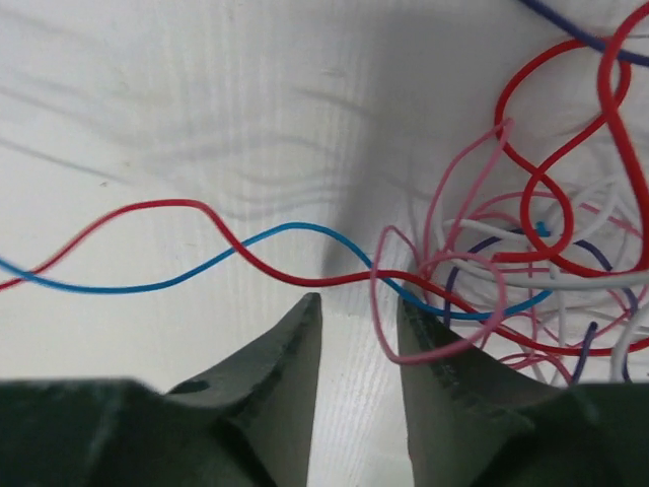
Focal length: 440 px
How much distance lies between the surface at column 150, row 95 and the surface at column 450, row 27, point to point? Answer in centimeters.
8.6 centimeters
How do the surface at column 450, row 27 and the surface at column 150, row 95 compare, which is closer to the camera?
the surface at column 450, row 27
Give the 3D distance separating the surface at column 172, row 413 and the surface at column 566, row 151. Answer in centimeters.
10.1 centimeters
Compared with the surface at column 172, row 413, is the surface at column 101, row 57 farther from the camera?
yes
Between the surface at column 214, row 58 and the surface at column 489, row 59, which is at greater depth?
the surface at column 214, row 58
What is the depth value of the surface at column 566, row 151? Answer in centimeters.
10.0 centimeters
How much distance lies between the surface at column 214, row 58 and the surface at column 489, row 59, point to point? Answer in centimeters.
6.9 centimeters
